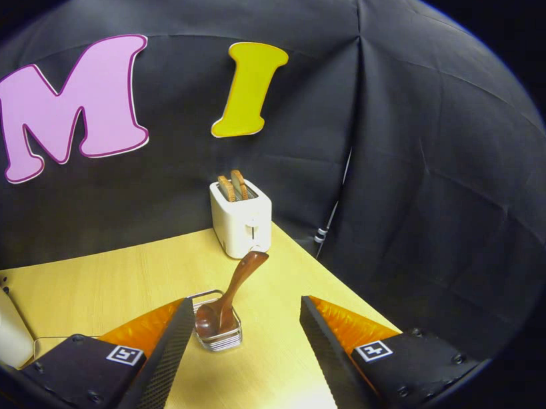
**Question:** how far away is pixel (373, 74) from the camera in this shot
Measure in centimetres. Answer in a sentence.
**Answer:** The distance between the lens and pixel (373, 74) is 49 centimetres.

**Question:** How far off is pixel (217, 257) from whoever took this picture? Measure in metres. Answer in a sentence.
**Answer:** The camera is separated from pixel (217, 257) by 0.54 metres.

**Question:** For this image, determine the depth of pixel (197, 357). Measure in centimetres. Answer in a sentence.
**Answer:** Along the camera's viewing axis, pixel (197, 357) is 27 centimetres out.

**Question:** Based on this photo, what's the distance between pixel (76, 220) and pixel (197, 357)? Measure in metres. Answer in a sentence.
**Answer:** The direct distance between pixel (76, 220) and pixel (197, 357) works out to 0.46 metres.

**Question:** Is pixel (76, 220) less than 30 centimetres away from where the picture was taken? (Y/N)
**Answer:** N

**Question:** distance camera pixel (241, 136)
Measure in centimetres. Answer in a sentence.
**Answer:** Measured from the camera, pixel (241, 136) is 55 centimetres away.

